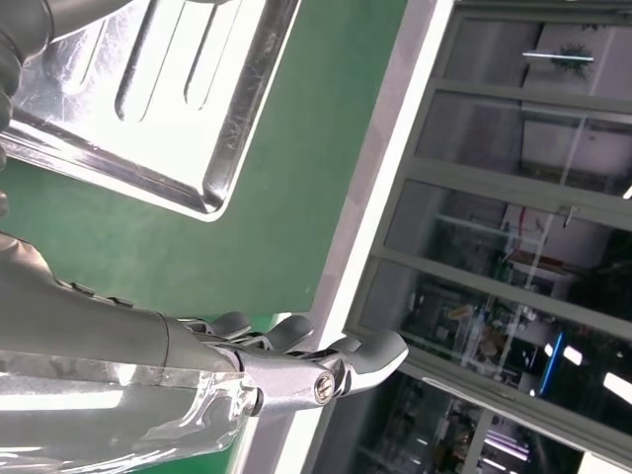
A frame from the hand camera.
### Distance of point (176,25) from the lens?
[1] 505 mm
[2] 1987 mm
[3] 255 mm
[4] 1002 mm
3

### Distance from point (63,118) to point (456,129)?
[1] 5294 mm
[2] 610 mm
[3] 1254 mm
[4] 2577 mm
4

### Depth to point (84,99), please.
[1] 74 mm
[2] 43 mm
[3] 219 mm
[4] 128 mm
3

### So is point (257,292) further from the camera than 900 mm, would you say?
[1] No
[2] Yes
1

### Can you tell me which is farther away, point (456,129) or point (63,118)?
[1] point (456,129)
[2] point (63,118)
1

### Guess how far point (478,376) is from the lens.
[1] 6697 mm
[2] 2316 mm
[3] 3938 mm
2

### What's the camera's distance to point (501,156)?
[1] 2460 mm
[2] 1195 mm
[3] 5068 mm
1

